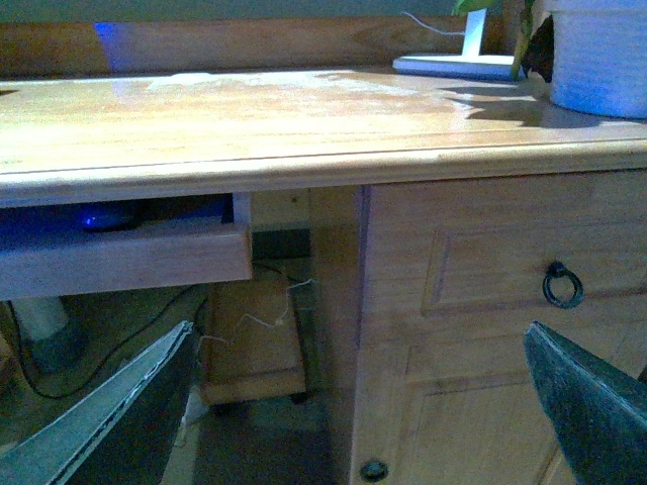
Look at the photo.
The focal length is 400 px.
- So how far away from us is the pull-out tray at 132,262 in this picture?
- ~13.0 inches
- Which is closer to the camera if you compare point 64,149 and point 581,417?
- Point 581,417
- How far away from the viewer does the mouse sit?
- ~12.8 inches
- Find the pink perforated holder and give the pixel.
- There isn't a pink perforated holder in this view.
